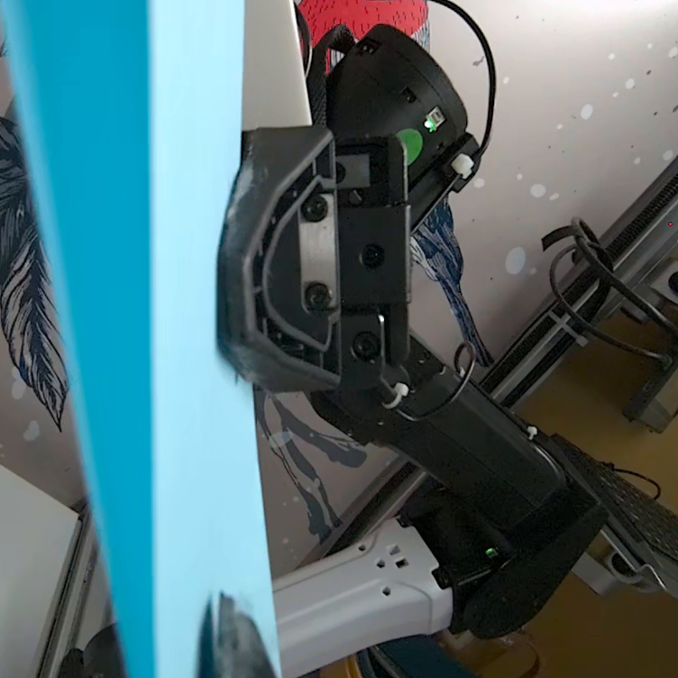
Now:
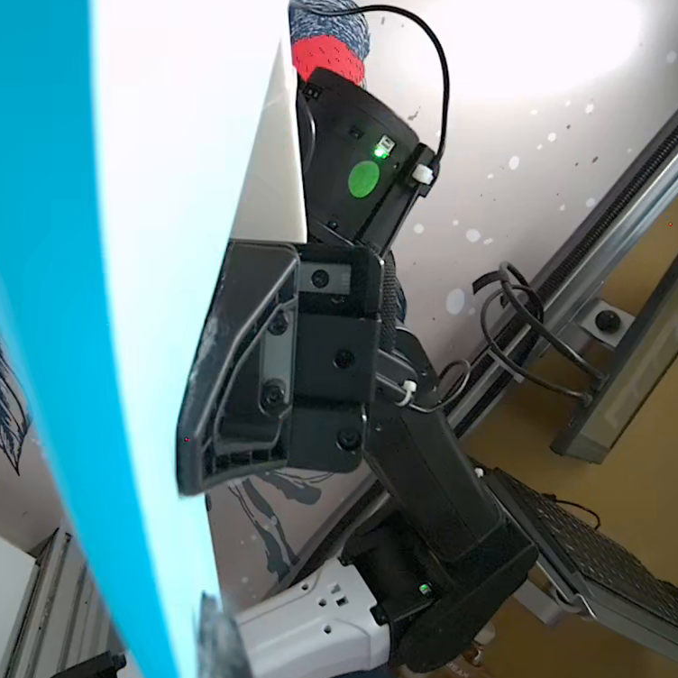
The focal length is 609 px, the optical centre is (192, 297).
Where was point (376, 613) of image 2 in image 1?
[438, 576]
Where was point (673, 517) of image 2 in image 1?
out of view
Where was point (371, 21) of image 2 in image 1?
out of view
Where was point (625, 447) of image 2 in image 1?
out of view
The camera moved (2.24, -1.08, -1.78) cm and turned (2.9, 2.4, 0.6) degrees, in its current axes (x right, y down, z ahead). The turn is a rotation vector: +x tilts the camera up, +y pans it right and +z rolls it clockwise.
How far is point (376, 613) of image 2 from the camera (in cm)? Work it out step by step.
In image 1: (438, 576)
Lens distortion: small, but non-square pixels can throw off triangulation
Estimated depth ≈ 39.4 cm
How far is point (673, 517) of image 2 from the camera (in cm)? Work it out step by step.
In image 1: out of view, so can't triangulate
Estimated depth ≈ 78.5 cm
